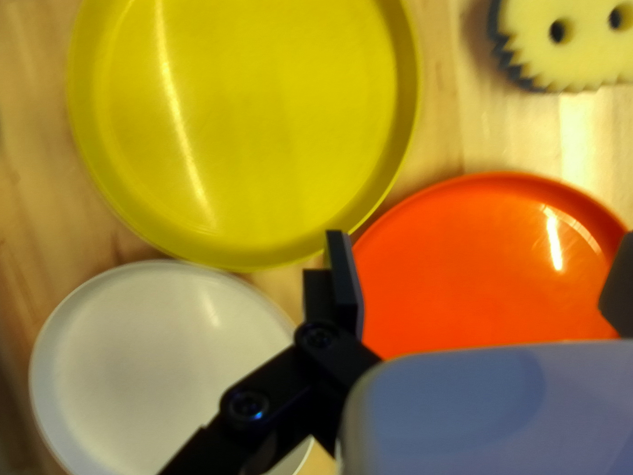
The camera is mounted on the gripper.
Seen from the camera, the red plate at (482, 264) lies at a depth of 37.7 centimetres.
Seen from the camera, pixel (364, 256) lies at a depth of 37.6 centimetres.
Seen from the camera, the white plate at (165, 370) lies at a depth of 40.7 centimetres.
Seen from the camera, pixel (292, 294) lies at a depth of 38.9 centimetres.
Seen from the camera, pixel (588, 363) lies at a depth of 7.6 centimetres.
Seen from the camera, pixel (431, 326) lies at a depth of 39.1 centimetres.
